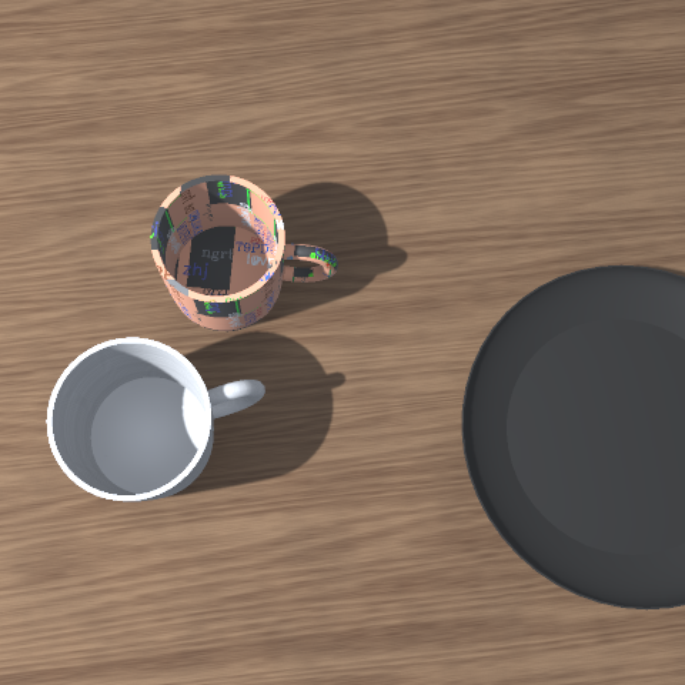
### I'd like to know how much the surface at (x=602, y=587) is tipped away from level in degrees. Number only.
27

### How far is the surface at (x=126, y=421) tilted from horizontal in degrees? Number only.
0

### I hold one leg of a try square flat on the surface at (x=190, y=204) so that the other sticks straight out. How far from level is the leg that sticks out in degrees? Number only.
0

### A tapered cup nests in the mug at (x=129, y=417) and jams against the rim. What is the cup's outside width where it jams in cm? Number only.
8.8

